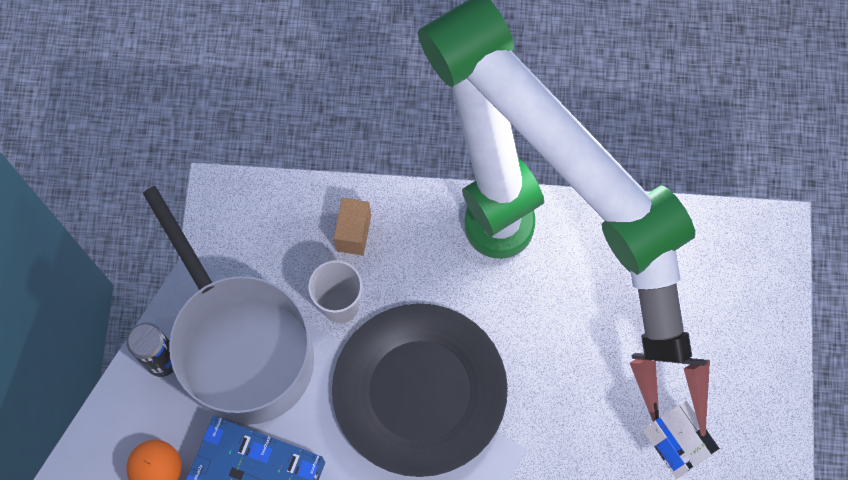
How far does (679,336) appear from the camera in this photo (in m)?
1.816

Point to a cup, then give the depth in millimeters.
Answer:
(336, 290), 2123 millimeters

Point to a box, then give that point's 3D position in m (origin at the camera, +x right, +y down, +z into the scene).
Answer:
(680,440), at (0.340, 0.266, 1.844)

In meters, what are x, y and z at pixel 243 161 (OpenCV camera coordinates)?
(-0.402, -0.175, 3.099)

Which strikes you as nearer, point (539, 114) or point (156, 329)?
point (539, 114)

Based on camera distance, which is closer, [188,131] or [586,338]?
[586,338]

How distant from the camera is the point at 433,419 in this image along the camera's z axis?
2.061m

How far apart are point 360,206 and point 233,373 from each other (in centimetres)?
31.5

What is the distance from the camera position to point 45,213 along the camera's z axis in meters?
2.503

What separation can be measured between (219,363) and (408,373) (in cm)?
28.5

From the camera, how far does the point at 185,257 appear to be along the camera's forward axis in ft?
6.613

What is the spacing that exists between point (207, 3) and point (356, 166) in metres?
0.535

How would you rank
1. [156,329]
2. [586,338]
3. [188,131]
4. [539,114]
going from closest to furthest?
[539,114] < [156,329] < [586,338] < [188,131]

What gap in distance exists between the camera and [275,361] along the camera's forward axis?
2.090 m

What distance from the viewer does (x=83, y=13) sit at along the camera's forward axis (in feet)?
10.541

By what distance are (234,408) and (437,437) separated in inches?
12.02

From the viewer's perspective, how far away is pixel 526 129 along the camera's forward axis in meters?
1.741

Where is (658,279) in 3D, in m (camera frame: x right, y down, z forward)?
(0.302, 0.051, 1.787)

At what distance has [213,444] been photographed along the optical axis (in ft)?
6.547
